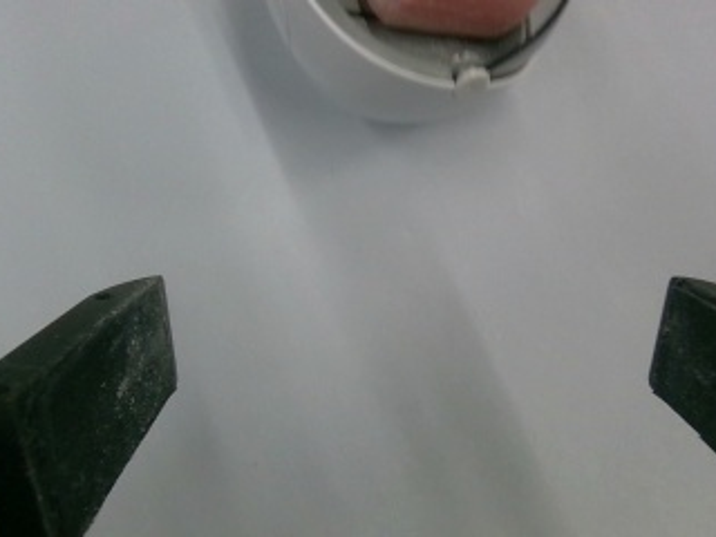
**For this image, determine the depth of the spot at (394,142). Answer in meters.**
0.176

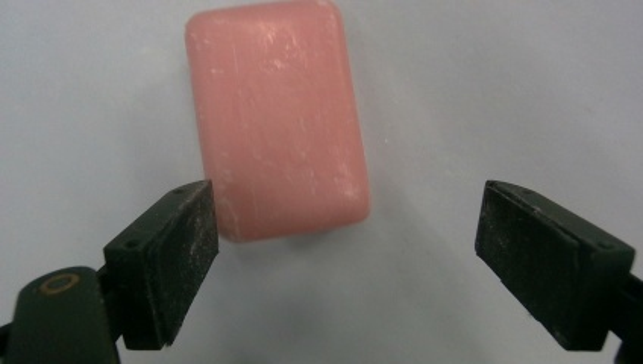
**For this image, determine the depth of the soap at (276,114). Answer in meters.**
0.102

